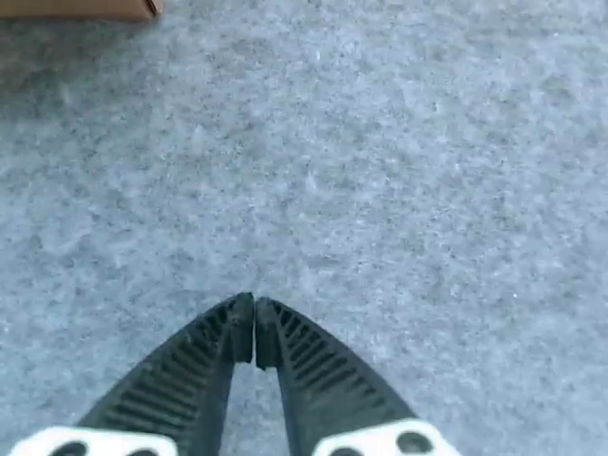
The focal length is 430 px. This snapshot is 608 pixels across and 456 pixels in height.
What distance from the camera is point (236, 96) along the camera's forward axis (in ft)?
0.508

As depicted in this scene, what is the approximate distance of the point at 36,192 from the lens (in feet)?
0.493

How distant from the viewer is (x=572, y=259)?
0.466ft

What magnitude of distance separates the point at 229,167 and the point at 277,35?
0.175ft

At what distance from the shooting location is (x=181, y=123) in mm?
153

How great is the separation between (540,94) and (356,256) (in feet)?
0.287

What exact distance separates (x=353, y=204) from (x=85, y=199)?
93 mm

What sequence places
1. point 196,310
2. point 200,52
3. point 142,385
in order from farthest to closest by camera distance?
point 200,52
point 196,310
point 142,385

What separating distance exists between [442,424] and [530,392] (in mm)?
31

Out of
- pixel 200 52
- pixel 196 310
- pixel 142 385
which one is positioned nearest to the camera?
pixel 142 385

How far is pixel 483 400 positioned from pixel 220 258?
0.095 metres

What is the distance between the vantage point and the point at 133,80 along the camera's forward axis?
157 millimetres

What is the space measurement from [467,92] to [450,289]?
2.76 inches

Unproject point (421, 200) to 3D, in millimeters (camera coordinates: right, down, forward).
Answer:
(38, -9, 147)

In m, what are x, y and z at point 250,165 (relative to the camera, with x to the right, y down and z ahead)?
(-0.022, -0.022, 0.150)

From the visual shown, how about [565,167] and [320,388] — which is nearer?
[320,388]

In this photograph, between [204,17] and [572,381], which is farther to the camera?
[204,17]

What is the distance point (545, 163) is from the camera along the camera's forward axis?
0.486ft

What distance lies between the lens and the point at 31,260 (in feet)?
0.477

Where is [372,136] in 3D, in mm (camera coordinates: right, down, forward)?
(22, -32, 151)

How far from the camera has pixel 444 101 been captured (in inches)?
6.02

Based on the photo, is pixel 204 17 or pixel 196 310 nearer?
pixel 196 310

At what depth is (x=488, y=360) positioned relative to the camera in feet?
0.449
